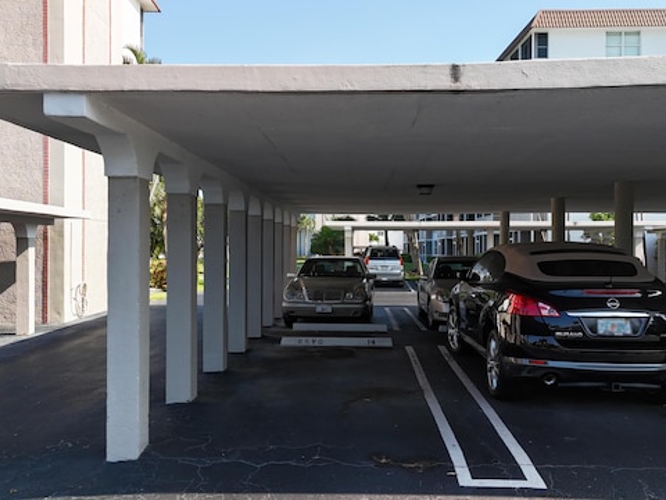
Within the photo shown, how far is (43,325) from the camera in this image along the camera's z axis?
530 inches

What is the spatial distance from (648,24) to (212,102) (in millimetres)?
29547

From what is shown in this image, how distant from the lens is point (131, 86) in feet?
13.5

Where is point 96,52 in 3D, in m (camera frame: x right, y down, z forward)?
(-6.43, -5.37, 15.86)

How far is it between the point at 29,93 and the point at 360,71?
240cm

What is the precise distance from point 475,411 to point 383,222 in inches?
937

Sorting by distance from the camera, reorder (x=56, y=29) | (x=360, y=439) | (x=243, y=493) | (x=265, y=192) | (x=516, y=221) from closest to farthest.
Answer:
(x=243, y=493) → (x=360, y=439) → (x=265, y=192) → (x=56, y=29) → (x=516, y=221)

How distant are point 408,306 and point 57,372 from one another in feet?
37.3

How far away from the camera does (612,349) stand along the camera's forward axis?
220 inches

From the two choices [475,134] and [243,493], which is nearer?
[243,493]

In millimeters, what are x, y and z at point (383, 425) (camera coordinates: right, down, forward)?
(493, 1711, 5734)

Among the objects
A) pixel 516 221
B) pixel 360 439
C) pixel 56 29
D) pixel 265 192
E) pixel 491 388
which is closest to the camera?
pixel 360 439

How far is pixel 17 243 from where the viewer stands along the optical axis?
1197cm

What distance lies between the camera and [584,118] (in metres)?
5.02

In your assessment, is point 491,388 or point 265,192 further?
point 265,192

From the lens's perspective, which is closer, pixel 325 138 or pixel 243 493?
pixel 243 493

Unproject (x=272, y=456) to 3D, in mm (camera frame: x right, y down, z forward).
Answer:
(-505, 1722, 4903)

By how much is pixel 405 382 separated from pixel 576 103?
427cm

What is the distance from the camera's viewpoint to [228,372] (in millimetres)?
8199

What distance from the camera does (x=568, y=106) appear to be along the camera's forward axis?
4.57 m

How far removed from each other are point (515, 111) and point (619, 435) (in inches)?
124

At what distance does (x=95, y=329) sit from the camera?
41.7ft

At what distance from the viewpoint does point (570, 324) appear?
565 cm
